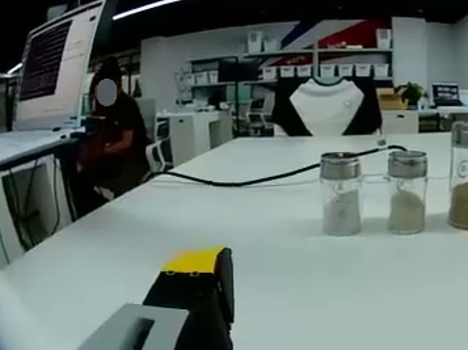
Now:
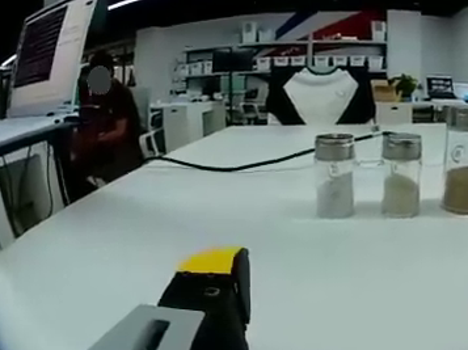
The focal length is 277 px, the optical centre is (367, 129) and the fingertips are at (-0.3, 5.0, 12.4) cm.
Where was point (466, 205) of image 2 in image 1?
out of view
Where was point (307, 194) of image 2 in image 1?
[313, 212]
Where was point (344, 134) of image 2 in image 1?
[349, 153]
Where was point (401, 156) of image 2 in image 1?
[407, 174]
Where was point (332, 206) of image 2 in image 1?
[338, 224]
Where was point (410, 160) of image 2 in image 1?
[416, 177]
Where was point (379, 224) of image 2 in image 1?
[386, 241]
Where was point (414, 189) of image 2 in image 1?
[420, 205]
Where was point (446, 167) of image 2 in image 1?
[451, 182]
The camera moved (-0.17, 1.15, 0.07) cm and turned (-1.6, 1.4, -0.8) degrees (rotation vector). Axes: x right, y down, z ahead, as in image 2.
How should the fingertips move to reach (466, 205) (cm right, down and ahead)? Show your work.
Same point in image 1: out of view, so can't triangulate
Estimated depth: about 30.3 cm
Right of the camera: about 11.6 cm
Down from the camera: about 9.0 cm
From the fingertips = (right, down, depth) - fingertips = (11.6, 9.0, 30.3) - (-0.3, 5.0, 12.4) = (11.9, 4.0, 17.9) cm
Between the fingers? no
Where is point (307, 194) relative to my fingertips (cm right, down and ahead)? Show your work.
Same point in image 1: (313, 212)
Lens distortion: small
Without the rotation = (313, 212) rotated by (1.6, -1.4, 0.8) degrees = (305, 203)
Disparity in y = 203 - 194 = 9 px, too small to triangulate
Estimated depth: about 37.2 cm
Right of the camera: about -8.4 cm
Down from the camera: about 9.1 cm
From the fingertips = (right, down, depth) - fingertips = (-8.4, 9.1, 37.2) - (-0.3, 5.0, 12.4) = (-8.1, 4.1, 24.8) cm
Between the fingers? no
